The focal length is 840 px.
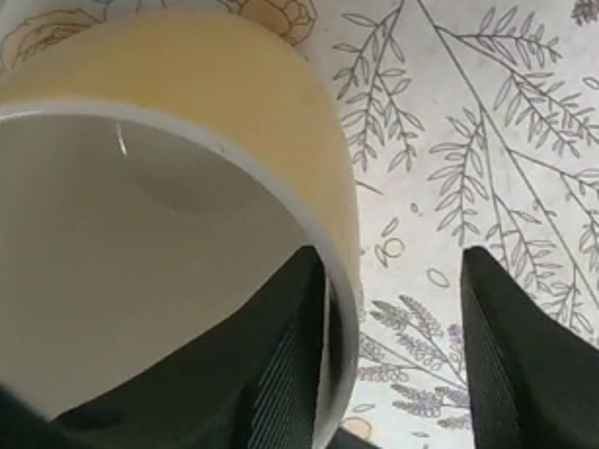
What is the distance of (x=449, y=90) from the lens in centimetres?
21.8

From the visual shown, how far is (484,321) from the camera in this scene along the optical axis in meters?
0.108

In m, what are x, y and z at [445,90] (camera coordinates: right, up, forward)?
(0.039, 0.035, 0.218)

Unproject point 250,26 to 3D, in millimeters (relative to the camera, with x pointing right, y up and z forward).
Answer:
(-12, 49, 208)

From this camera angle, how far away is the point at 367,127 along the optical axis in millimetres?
224

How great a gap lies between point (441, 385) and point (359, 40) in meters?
0.113

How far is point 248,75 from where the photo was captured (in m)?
0.159

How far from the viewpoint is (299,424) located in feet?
0.368

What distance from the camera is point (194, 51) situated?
16.0 centimetres

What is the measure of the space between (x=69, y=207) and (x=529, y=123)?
4.64 inches

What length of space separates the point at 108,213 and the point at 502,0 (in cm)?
11.1

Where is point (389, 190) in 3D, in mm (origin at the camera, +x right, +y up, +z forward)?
(25, 10, 233)

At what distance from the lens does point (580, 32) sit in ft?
0.679

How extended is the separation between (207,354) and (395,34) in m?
0.135

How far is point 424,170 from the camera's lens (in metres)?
0.229

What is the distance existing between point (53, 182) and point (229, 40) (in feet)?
0.167

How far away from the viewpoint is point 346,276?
0.125 meters

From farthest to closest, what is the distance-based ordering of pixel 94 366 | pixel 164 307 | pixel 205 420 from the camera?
pixel 164 307 → pixel 94 366 → pixel 205 420

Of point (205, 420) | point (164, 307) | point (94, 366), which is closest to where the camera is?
point (205, 420)

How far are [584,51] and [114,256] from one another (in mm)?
128

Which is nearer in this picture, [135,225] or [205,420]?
[205,420]

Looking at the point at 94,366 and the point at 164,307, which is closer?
the point at 94,366
